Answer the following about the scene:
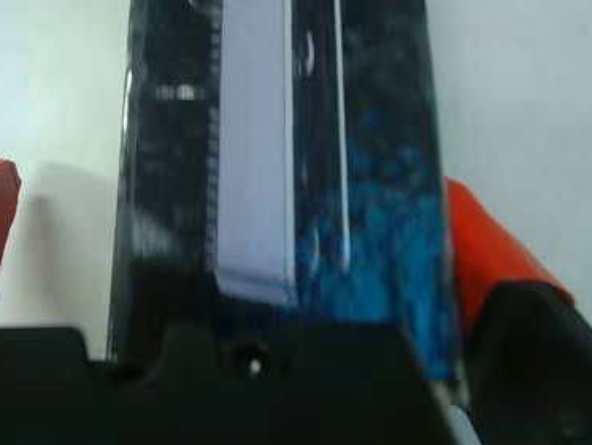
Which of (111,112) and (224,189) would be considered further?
(111,112)

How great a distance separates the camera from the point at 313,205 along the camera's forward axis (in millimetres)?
85

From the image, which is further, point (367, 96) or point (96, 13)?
point (96, 13)

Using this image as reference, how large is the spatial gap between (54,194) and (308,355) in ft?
0.29

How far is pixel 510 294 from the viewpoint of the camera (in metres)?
0.08

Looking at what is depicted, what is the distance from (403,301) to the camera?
0.08 metres

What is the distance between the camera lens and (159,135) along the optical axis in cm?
8.4

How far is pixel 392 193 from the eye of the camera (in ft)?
0.29

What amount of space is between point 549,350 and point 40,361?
70mm

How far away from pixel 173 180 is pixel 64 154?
0.05 metres

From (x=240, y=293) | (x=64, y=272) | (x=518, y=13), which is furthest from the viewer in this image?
(x=518, y=13)

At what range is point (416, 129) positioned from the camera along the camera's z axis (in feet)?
0.30

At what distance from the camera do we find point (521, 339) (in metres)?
0.08

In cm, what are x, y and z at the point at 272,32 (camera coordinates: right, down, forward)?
(-0.4, -3.6, 9.1)

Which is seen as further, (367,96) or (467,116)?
(467,116)

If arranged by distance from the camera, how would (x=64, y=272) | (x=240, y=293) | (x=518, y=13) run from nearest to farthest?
(x=240, y=293) → (x=64, y=272) → (x=518, y=13)

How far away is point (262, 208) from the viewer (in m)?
0.08

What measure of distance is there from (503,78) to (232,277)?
0.10 metres

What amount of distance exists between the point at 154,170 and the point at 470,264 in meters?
0.06

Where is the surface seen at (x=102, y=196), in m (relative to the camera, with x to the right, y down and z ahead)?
(-0.050, -0.007, 0.117)

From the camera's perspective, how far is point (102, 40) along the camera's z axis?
0.413ft

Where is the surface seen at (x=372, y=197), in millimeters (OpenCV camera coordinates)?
(13, -4, 87)

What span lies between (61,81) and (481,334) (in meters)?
0.12
